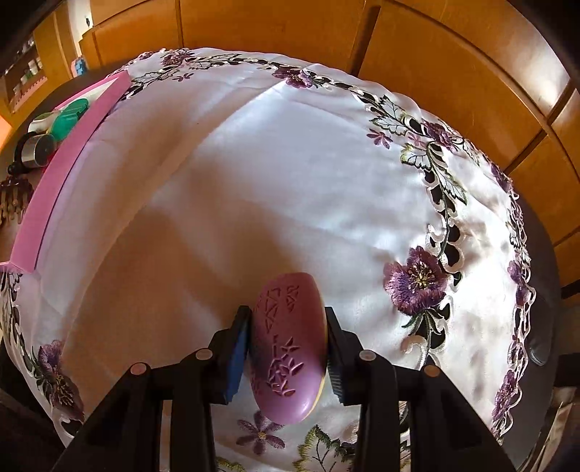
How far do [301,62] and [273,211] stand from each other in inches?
11.35

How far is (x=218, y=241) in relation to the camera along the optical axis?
13.3cm

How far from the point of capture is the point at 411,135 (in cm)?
20.7

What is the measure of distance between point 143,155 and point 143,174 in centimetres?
2.4

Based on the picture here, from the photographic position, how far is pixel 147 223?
13.0 centimetres

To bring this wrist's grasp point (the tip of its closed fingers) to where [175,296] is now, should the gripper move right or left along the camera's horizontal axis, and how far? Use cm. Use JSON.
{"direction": "left", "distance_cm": 6.5}

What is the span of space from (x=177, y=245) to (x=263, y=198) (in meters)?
0.065

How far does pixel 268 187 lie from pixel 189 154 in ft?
0.237

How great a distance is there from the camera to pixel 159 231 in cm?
12.9

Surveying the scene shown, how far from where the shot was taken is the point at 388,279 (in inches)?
5.43

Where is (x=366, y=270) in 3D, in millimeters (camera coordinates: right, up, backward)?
(53, -11, -139)

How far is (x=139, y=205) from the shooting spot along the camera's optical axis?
0.438 ft

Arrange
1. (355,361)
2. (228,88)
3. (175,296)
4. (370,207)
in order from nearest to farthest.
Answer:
(355,361) < (175,296) < (370,207) < (228,88)

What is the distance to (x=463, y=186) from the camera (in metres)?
0.190

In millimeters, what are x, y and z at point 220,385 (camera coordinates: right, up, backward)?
(-23, -46, -66)

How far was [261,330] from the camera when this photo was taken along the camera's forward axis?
3.69 inches

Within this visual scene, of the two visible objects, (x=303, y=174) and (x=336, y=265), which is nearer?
(x=336, y=265)

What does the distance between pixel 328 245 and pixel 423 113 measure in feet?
0.936

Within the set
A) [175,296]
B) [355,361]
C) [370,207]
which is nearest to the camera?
[355,361]

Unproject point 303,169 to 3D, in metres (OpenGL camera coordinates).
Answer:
(0.014, 0.065, -0.163)

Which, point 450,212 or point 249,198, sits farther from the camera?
point 450,212

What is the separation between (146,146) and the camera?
15.4cm

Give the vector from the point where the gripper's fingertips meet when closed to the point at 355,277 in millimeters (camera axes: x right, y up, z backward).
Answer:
(43, 21, -6)

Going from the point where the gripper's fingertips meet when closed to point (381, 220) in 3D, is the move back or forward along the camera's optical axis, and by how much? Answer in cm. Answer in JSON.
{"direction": "forward", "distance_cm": 2.6}

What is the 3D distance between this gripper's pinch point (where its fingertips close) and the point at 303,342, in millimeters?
43

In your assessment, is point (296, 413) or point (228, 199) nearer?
point (296, 413)
